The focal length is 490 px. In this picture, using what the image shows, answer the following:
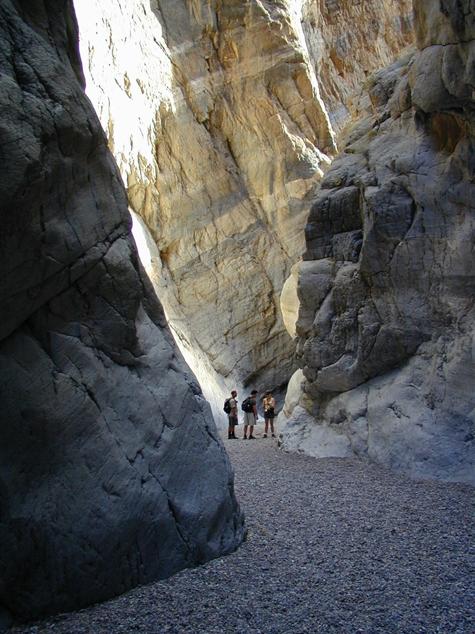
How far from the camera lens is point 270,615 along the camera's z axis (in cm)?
417

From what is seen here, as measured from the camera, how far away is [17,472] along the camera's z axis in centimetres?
430

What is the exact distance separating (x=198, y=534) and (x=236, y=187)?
814 inches

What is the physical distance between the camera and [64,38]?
4.96 m

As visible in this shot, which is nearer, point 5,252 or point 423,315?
point 5,252

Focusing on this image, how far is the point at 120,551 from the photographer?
4598 millimetres

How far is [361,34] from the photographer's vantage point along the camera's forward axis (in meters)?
32.2

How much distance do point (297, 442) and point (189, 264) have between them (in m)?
13.1

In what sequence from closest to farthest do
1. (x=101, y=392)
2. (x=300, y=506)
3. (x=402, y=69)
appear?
(x=101, y=392) → (x=300, y=506) → (x=402, y=69)

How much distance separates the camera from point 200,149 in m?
22.9

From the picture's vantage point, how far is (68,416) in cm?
459

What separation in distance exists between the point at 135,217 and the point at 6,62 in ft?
58.8

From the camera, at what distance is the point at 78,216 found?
4785 millimetres

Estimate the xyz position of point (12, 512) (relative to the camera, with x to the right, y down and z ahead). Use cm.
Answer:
(-192, 167, 421)

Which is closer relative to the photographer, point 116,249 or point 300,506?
point 116,249

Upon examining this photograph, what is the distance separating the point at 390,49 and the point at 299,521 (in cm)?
3523

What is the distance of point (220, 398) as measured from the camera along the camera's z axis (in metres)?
21.0

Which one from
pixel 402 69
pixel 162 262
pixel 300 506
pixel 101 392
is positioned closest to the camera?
pixel 101 392

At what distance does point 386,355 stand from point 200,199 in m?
15.1

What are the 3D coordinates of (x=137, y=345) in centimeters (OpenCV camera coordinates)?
(-109, 32, 541)

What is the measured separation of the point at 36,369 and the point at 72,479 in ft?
3.44

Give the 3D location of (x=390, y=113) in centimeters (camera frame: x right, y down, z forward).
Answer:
(363, -482, 1170)

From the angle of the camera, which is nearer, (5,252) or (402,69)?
(5,252)
